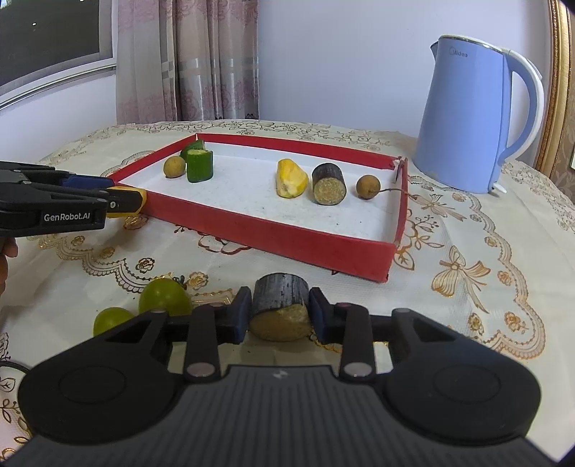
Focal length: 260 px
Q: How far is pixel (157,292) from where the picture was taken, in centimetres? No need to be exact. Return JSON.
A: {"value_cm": 14}
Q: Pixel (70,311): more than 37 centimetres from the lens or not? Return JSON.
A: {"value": false}
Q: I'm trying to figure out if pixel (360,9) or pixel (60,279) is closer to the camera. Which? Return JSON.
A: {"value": "pixel (60,279)"}
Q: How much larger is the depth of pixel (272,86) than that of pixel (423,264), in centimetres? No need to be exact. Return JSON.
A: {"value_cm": 101}
